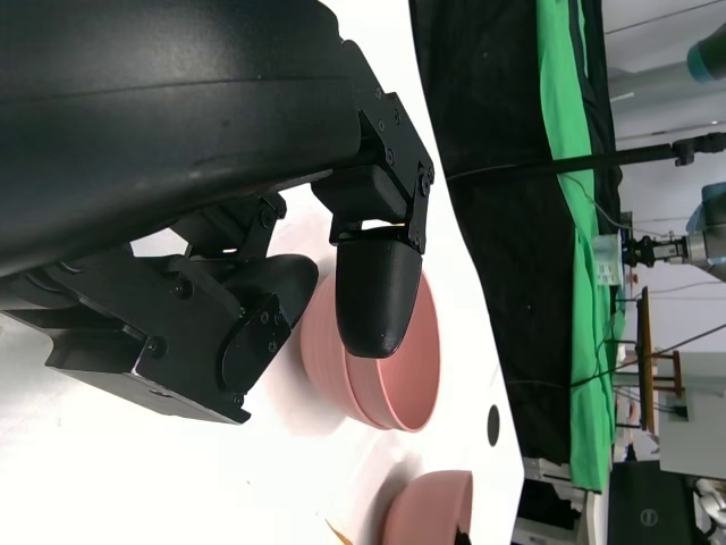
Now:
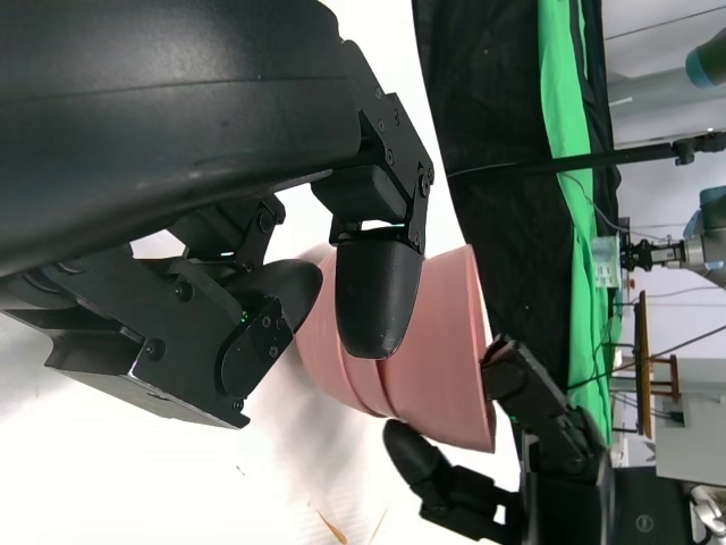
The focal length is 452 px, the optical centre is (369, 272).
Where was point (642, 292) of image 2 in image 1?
[645, 288]
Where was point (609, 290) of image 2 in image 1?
[611, 287]
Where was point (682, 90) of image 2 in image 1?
[684, 84]
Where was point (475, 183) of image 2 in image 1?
[475, 185]
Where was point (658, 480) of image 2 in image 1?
[661, 474]
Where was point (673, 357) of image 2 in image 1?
[676, 352]
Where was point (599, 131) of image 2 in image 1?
[600, 129]
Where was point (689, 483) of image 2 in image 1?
[692, 476]
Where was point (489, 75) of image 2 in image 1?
[488, 77]
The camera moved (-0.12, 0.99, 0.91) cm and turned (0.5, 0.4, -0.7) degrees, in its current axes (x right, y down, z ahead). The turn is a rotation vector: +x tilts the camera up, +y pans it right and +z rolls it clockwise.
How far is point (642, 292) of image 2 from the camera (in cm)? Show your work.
Match in image 1: (645, 288)
Lens distortion: small
Corrected for the turn = (645, 288) rotated by (-0.5, -0.4, 0.7) degrees = (641, 295)
Parallax in y = 295 − 292 = 3 px, too small to triangulate
Depth by eye ≈ 125.0 cm
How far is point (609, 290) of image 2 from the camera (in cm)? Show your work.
Match in image 1: (611, 287)
Lens distortion: small
Corrected for the turn = (611, 287) rotated by (-0.5, -0.4, 0.7) degrees = (607, 294)
Parallax in y = 294 − 290 = 4 px, too small to triangulate
Depth by eye ≈ 119.7 cm
